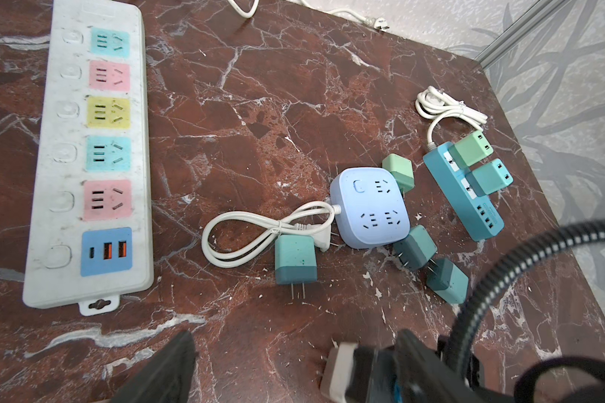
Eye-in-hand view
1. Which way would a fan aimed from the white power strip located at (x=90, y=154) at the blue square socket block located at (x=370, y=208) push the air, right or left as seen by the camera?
Right
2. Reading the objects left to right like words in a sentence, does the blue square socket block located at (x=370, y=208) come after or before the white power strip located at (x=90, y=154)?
After
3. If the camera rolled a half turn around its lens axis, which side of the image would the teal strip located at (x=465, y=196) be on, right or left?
Left
